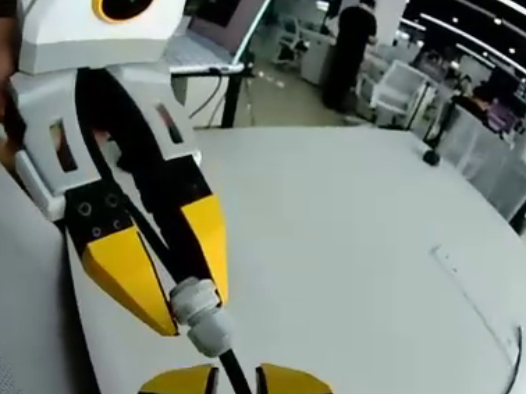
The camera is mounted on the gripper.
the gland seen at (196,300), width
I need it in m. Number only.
0.018
